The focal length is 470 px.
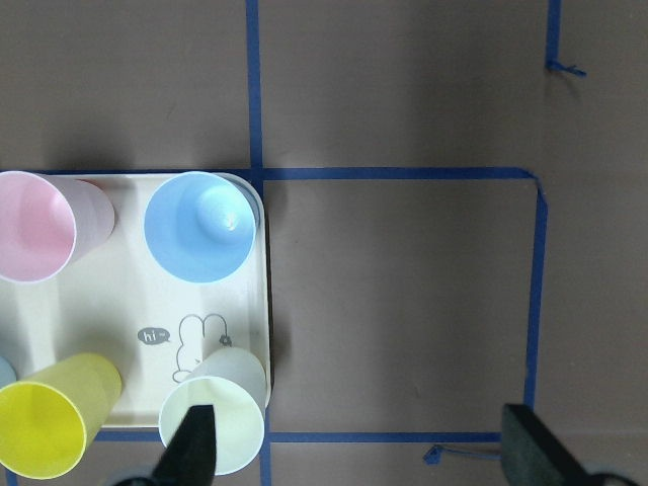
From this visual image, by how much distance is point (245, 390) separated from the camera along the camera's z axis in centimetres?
33.4

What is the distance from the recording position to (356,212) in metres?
0.396

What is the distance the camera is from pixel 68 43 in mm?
373

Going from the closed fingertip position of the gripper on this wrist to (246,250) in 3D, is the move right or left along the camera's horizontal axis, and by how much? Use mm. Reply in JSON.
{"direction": "left", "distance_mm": 74}

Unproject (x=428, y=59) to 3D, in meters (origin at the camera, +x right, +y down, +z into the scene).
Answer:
(0.081, -0.148, 0.374)

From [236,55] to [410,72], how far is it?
0.458 ft

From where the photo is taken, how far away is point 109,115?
0.382 metres

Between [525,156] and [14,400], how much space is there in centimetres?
44.6

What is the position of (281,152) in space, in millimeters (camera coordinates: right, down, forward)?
(-37, -76, 387)

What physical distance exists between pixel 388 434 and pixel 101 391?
249 millimetres

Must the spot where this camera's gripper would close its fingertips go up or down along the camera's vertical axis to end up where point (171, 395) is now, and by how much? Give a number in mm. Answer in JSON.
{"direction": "down", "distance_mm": 53}

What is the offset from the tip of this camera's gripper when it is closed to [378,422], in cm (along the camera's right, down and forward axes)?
(3.5, 10.5, 26.8)

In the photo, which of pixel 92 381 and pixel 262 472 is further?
pixel 262 472

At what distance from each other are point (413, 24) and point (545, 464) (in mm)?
342

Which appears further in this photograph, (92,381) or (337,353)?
(337,353)

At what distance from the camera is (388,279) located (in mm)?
406

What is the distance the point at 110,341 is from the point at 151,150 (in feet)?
0.564

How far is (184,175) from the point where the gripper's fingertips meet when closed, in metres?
0.217

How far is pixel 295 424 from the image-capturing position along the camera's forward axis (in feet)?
1.409

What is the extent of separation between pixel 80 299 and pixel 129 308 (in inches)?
1.67

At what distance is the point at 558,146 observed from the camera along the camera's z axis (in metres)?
0.386

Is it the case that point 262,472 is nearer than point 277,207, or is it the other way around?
point 277,207

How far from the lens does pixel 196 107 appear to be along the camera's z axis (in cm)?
38.1

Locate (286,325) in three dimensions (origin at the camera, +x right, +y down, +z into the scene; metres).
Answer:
(-0.036, 0.071, 0.414)

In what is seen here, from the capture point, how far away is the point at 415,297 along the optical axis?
0.408 m
